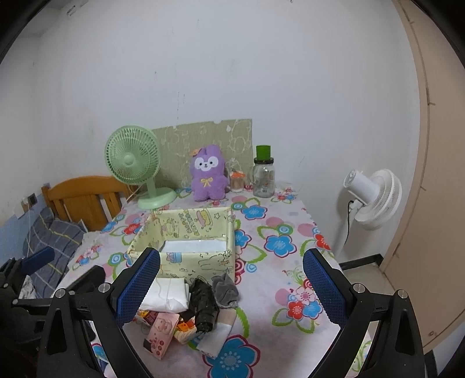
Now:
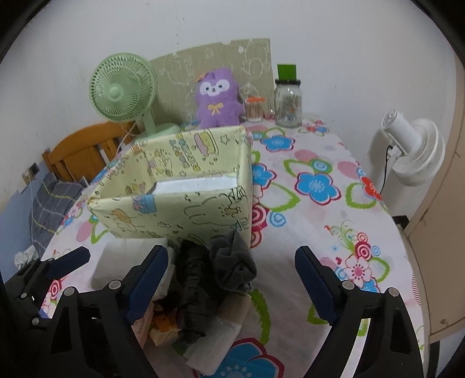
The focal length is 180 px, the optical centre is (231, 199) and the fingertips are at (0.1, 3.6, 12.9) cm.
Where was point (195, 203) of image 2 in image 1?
[205, 258]
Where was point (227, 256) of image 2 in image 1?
[222, 285]
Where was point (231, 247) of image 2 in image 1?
[224, 281]
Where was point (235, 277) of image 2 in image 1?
[226, 296]
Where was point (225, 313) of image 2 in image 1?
[221, 319]
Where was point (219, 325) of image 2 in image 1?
[218, 326]
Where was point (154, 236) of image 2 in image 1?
[174, 276]
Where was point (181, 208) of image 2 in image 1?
[196, 260]
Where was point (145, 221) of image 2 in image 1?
[171, 267]
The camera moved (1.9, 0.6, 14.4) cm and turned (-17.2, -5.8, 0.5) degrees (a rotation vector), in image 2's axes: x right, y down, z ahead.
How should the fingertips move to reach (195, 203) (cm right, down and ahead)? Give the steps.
Same point in image 1: (205, 258)
Lens distortion: small
With the camera's turn undone = (205, 258) rotated by (17.2, 5.8, -0.5) degrees = (225, 202)
Shift in x = 225 − 195 = 30 px
Pixels from centre = 225 − 231 = -6 px
Depth = (focal length × move right − pixels from centre × move ahead) / shift = (180 × 1.9 − (-6) × 14.4) / 30 = (342 − (-86.4)) / 30 = 428.4 / 30 = 14.3 cm
Right of the camera = (x − centre x) × depth / focal length = (195 − 231) × 14.3 / 180 = -2.9 cm
Down from the camera = (y − centre y) × depth / focal length = (203 − 199) × 14.3 / 180 = 0.3 cm
From the fingertips = (right, down, depth) − fingertips = (-2.9, 0.3, 14.3) − (0.1, 3.6, 12.9) = (-3.0, -3.3, 1.4) cm
Is that point where the fingertips would close? no
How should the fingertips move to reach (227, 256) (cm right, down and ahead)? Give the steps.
Same point in image 1: (222, 285)
Lens distortion: too large to triangulate
Depth ≈ 14.2 cm
Right of the camera ≈ -0.3 cm
Down from the camera ≈ 4.7 cm
From the fingertips = (right, down, depth) − fingertips = (-0.3, 4.7, 14.2) − (0.1, 3.6, 12.9) = (-0.4, 1.1, 1.3) cm
Is that point where the fingertips would close? maybe
